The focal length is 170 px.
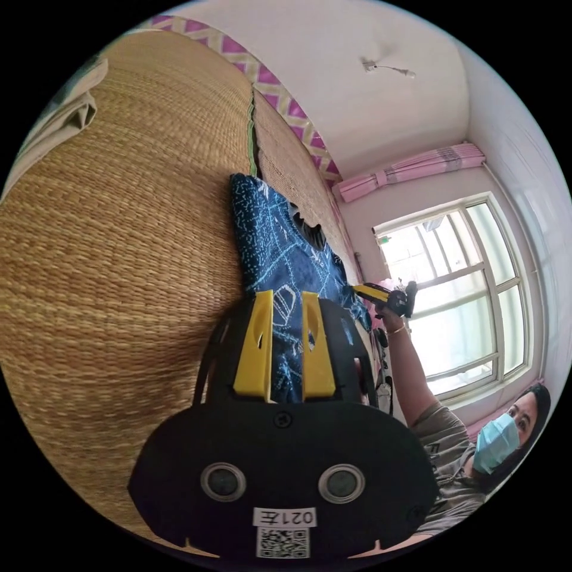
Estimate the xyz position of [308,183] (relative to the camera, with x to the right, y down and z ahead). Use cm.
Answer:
(10.4, -52.7, 73.3)

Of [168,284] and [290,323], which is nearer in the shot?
[168,284]

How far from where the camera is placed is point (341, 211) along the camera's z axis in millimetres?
1782

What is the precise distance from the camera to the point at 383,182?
4.788ft

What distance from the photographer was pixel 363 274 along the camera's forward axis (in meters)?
1.609

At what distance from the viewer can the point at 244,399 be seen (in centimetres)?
6.1

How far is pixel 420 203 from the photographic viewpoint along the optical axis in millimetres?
1333

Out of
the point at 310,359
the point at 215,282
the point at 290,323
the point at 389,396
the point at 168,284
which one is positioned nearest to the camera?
the point at 310,359

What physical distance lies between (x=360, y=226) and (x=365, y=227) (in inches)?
2.09

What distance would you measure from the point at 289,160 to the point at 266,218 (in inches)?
21.94

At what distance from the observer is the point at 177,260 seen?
4.43 inches

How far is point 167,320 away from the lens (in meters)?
0.096

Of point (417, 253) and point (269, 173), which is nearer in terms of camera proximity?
point (269, 173)

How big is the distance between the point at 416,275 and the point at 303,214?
66.92 inches

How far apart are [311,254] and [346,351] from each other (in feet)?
1.113

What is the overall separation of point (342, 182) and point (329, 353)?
207.0cm

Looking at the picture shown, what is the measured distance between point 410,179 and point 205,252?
2245mm

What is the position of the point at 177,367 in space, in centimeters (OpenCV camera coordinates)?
(-7.4, 5.1, 9.2)

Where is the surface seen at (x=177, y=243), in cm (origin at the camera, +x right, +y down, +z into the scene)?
(-8.6, -3.7, 11.3)

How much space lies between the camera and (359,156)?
1439 mm

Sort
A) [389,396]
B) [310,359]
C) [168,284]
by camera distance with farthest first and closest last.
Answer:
[389,396], [168,284], [310,359]

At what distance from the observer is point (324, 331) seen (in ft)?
0.286

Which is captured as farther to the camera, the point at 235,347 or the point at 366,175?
the point at 366,175
